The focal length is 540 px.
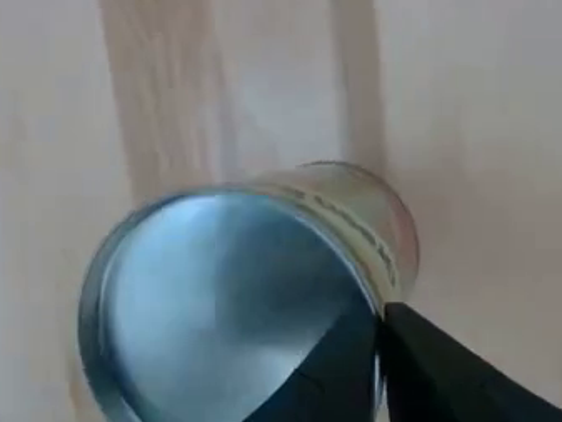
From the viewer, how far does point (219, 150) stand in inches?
8.07

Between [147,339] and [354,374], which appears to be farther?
[147,339]

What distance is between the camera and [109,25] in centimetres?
21.1

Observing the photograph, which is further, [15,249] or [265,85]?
[15,249]

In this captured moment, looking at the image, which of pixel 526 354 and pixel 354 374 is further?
pixel 526 354

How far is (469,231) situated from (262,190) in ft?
0.337

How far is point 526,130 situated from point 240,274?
0.378ft

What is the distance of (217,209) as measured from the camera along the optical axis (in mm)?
108

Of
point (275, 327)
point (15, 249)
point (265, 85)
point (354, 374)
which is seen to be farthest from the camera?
point (15, 249)

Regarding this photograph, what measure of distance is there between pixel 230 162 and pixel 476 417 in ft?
0.511

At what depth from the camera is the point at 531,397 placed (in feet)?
0.210

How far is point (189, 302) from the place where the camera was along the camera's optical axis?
113 mm

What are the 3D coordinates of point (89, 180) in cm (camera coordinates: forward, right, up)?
(22.3, -7.6, 1.2)

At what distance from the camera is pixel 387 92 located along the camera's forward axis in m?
0.184

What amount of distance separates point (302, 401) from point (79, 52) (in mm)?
190

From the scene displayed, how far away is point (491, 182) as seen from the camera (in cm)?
17.8

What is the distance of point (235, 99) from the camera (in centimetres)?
20.0

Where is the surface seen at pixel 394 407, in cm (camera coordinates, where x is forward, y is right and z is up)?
(9.1, 2.0, -3.4)

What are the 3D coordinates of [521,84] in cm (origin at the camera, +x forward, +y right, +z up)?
(17.1, 7.8, 4.1)

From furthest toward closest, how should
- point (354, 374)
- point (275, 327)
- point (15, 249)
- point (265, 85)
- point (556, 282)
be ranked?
point (15, 249) → point (265, 85) → point (556, 282) → point (275, 327) → point (354, 374)

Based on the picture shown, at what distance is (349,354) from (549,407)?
2.9 cm

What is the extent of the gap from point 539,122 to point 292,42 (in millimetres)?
88

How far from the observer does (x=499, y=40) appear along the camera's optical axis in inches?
6.75
